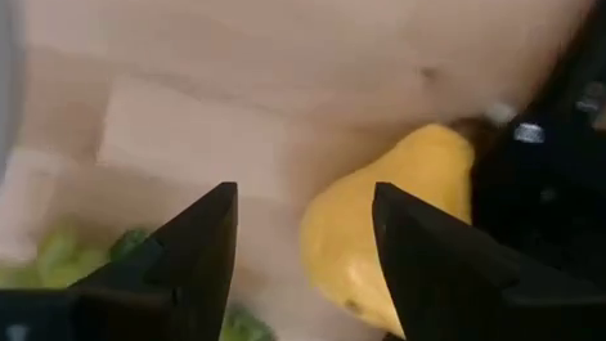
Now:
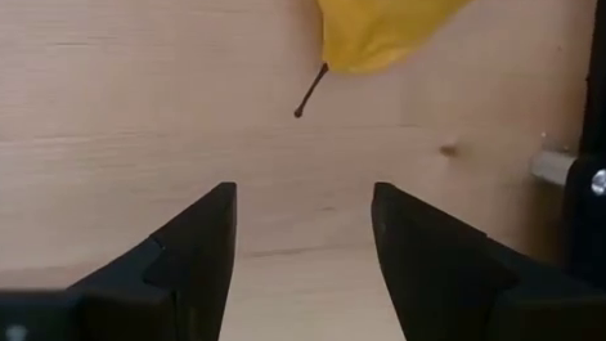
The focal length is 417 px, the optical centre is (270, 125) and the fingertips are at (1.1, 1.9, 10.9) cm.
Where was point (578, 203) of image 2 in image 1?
[505, 145]
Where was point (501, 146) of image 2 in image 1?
[469, 83]
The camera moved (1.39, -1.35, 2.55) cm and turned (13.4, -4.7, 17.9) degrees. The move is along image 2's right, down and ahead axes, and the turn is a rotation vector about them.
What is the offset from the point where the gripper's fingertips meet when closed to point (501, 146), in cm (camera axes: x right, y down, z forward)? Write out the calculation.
In image 1: (469, 83)
Lens distortion: small
Without the rotation = (469, 83) rotated by (-13.4, 4.7, -17.9) degrees = (501, 113)
Shift in y = 113 - 146 = -33 px
Pixels from centre = 113 - 125 = -12 px
Depth = (focal length × move down - pixels from centre × move ahead) / shift = (417 × (-1.35) - (-12) × 2.55) / (-33) = (-562.95 - (-30.6)) / (-33) = -532.35 / (-33) = 16.1 cm
Right of the camera = (x - centre x) × depth / focal length = (501 - 270) × 16.1 / 417 = 8.9 cm
Down from the camera = (y - centre y) × depth / focal length = (146 - 125) × 16.1 / 417 = 0.8 cm
Offset = (right, down, depth) - fingertips = (8.9, 0.8, 16.1) - (1.1, 1.9, 10.9) = (7.8, -1.1, 5.2) cm
Between the fingers? no
